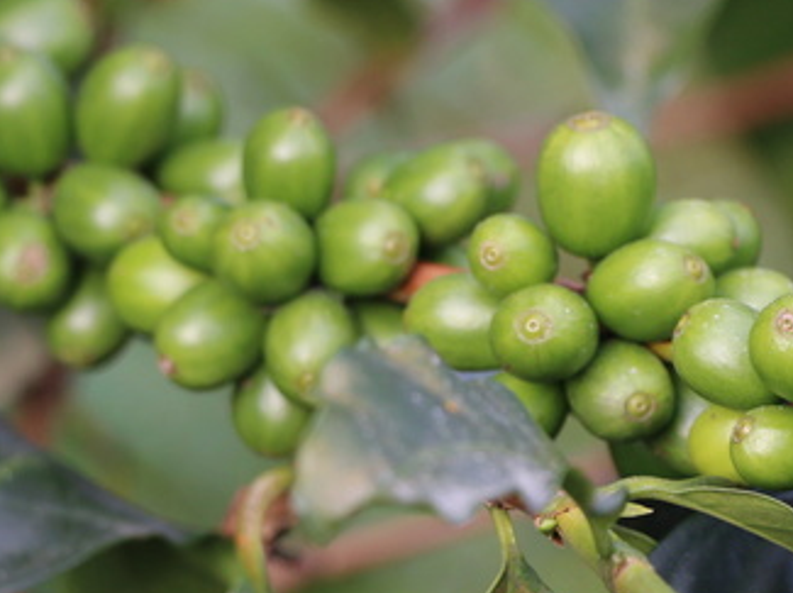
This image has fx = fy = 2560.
Input: Can I get the width of the green coffee cherry near (596, 184)?
A. 0.014 meters
B. 0.058 meters
C. 0.028 meters
Output: A
Input: What's the depth of the green coffee cherry near (596, 184) in this frame?
A. 0.129 meters
B. 0.241 meters
Output: B
